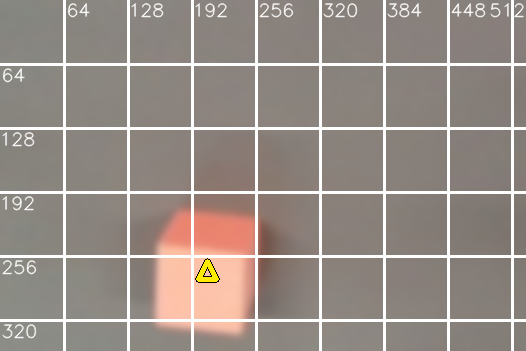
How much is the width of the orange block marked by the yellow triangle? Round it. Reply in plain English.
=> In reality, the orange block marked by the yellow triangle is 7 centimeters wide.
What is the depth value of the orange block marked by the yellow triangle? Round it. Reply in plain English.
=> From where the picture was taken, the orange block marked by the yellow triangle is about 57 centimeters away.
